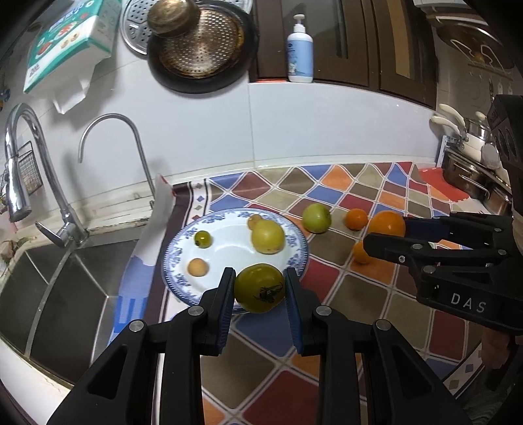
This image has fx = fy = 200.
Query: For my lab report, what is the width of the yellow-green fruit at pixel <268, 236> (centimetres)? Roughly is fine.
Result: 5 cm
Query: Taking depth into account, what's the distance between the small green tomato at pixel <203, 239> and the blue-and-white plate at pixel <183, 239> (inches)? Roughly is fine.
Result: 2 in
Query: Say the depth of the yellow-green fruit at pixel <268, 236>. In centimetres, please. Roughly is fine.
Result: 27 cm
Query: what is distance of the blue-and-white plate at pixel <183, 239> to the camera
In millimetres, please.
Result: 325 mm
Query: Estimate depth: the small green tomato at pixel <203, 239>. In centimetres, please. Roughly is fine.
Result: 30 cm
